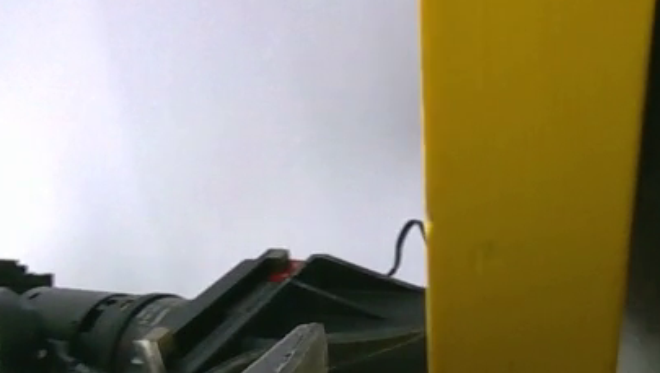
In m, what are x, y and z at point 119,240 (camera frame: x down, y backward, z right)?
(0.072, -0.954, -0.267)

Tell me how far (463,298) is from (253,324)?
211 mm

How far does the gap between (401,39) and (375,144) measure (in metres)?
0.13

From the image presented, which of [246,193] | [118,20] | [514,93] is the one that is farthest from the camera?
[246,193]

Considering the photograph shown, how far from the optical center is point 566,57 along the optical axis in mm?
65

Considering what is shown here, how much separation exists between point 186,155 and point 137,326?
0.63 meters

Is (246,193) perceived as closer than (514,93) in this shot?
No

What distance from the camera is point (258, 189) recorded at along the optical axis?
0.92 meters

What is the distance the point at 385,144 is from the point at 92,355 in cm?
63.0

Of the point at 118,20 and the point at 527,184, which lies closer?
the point at 527,184

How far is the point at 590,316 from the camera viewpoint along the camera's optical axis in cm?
7.2

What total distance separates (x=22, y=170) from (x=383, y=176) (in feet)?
1.45

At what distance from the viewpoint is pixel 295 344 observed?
5.02 inches

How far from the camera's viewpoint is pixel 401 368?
280 mm

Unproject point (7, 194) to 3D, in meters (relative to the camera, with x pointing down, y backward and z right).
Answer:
(0.014, -0.935, -0.393)

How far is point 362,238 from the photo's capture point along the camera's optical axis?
37.29 inches

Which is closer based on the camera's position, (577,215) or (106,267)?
(577,215)

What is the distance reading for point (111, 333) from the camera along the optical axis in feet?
0.98

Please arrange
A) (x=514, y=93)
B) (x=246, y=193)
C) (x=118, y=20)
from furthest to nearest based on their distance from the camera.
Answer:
(x=246, y=193), (x=118, y=20), (x=514, y=93)

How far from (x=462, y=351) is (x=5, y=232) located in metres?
0.97

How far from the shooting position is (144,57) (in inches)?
34.11

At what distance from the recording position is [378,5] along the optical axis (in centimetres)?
82.7

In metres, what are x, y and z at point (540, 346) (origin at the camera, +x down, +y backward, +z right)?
(0.018, -0.074, 0.023)
